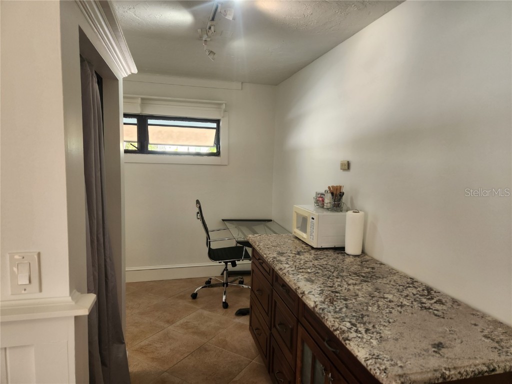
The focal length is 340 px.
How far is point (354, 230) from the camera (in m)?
2.272
